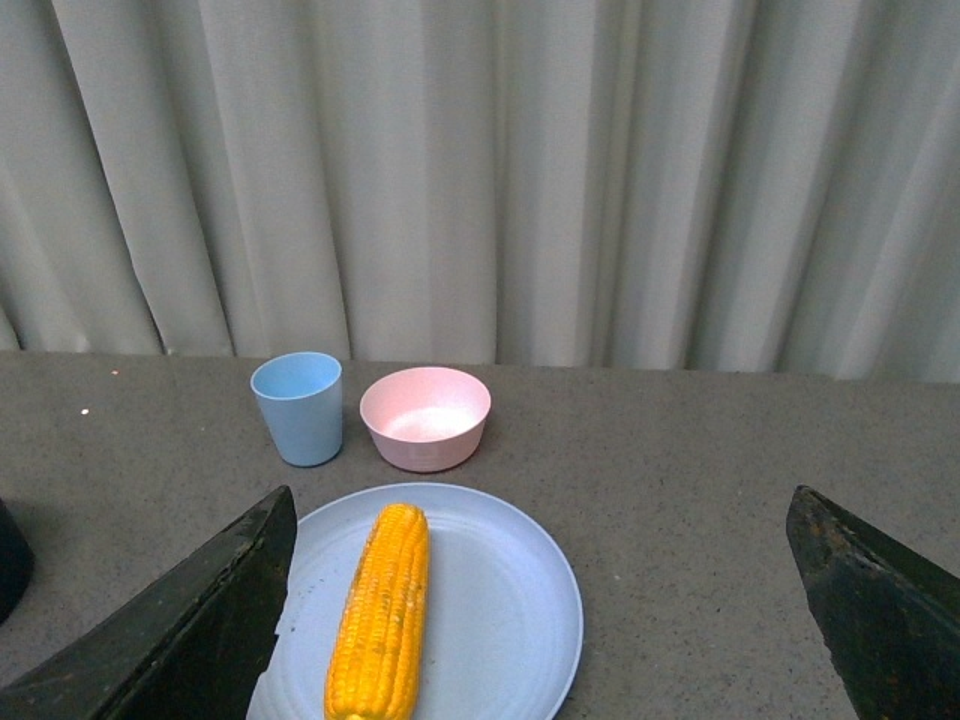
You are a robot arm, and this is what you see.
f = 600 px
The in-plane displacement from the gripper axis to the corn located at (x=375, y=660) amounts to 6.5 cm to the left and 22.7 cm down.
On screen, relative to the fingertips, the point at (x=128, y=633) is lower.
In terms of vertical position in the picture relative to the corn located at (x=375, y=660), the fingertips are further up.
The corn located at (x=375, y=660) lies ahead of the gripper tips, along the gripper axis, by 12.2 cm.
